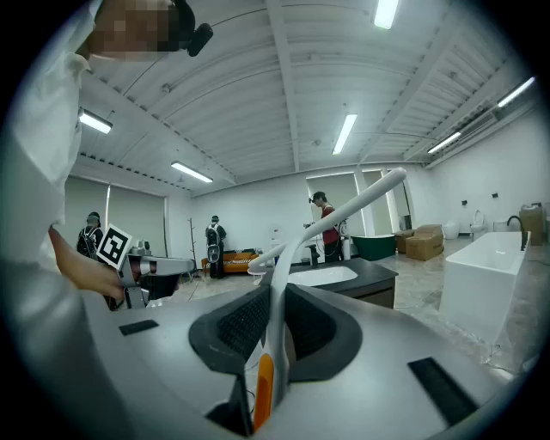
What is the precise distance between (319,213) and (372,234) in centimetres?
174.7

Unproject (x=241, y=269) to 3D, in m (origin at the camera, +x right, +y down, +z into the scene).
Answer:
(-0.948, 1.290, 3.285)

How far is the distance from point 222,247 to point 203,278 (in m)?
1.066

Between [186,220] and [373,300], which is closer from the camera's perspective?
[373,300]

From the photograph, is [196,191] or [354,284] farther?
[196,191]

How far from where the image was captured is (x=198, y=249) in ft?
13.680

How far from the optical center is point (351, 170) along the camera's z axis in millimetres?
3621

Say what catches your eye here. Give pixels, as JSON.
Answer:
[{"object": "blade", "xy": [345, 210]}]

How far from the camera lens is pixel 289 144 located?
2622mm

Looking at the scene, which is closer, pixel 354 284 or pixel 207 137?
pixel 354 284

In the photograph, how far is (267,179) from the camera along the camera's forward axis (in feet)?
13.060

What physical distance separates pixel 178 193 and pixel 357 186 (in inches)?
229.84

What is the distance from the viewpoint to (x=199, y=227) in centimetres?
420.5

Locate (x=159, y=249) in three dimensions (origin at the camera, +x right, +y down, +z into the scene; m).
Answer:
(-3.465, 0.837, 2.990)

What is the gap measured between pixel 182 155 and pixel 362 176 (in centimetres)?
484.0

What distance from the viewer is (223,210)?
411.6 centimetres

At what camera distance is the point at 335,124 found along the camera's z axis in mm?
2020

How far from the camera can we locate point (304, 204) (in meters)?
3.793
